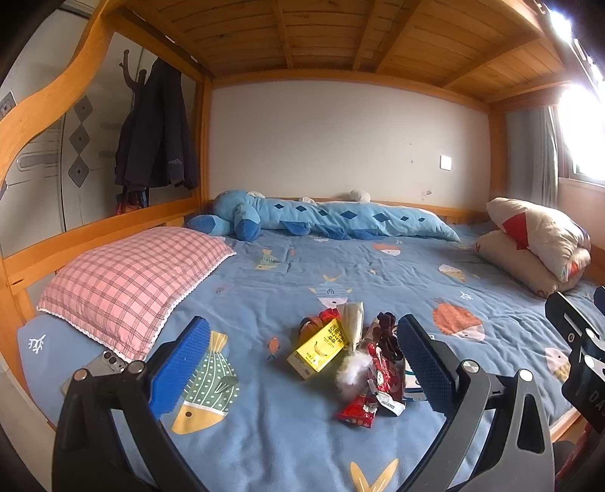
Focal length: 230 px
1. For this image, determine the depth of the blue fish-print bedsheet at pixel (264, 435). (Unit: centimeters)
22.8 cm.
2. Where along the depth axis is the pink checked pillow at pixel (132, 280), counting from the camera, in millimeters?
397 mm.
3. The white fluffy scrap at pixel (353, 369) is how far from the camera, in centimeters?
28.5 cm.
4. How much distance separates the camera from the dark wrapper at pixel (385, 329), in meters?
0.381 m.
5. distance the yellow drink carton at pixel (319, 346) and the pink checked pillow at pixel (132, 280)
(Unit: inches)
15.9 in.
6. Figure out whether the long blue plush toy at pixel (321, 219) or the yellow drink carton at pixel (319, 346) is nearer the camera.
The yellow drink carton.
